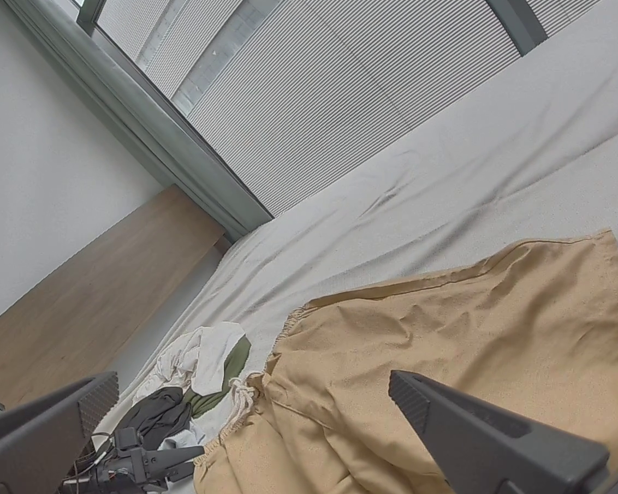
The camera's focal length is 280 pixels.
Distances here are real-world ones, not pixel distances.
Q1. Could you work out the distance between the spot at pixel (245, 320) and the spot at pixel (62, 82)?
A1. 171.5 centimeters

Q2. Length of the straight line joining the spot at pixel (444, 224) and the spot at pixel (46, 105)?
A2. 177.4 centimeters

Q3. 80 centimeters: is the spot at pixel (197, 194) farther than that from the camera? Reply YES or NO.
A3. YES

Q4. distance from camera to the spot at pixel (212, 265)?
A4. 138.1 centimeters

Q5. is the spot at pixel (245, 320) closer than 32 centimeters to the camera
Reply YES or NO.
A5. NO

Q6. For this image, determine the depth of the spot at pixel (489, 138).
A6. 51.6 centimeters

